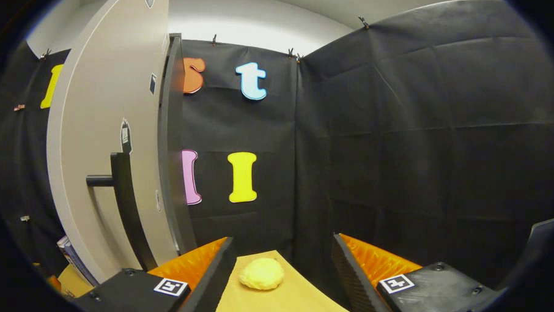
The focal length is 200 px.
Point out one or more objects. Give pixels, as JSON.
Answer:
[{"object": "open door", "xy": [109, 139]}]

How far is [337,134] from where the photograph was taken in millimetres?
884

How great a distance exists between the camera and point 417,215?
0.517 meters

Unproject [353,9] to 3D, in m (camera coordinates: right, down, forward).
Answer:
(0.820, -1.795, 1.412)

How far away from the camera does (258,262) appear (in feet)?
2.148

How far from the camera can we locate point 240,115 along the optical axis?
40.49 inches

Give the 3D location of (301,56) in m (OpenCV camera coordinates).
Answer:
(0.171, -0.813, 1.235)

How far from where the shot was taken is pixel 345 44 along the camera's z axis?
30.17 inches

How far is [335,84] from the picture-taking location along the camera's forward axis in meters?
0.875

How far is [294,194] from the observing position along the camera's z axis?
1211mm

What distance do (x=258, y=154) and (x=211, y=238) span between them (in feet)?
2.010

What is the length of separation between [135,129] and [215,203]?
33.00 inches

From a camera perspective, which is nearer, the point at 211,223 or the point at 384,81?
the point at 384,81

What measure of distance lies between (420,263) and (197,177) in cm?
108.6

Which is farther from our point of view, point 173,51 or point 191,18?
point 191,18

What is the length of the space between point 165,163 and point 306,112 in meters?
0.894

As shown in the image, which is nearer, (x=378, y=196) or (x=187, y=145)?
(x=378, y=196)

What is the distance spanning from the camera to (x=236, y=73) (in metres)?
1.000
